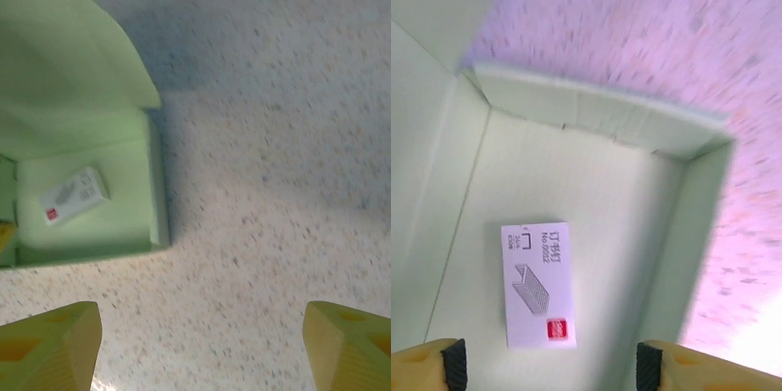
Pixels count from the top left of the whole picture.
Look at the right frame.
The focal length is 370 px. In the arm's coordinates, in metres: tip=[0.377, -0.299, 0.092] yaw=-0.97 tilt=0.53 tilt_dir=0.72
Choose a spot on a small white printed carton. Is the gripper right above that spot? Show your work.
Small white printed carton: pixel (537, 297)
Where the gripper would land: (561, 312)
Error right in the picture ≈ -0.010 m
Error up in the picture ≈ 0.006 m
Picture right, in the arm's axes = (cos(yaw), sin(yaw)) = (cos(-0.97), sin(-0.97)) = (0.565, -0.825)
Picture up, in the arm's axes = (-sin(yaw), cos(yaw)) = (0.825, 0.565)
Move = error right × picture right + error up × picture up = -0.010 × (0.565, -0.825) + 0.006 × (0.825, 0.565) = (-0.001, 0.012) m
New position = tip + move = (0.377, -0.299) + (-0.001, 0.012) = (0.376, -0.287) m
Length of the move = √((-0.001)² + 0.012²) = 0.012 m
Lined up (within 0.02 m)? 0.012 < 0.02, so yes
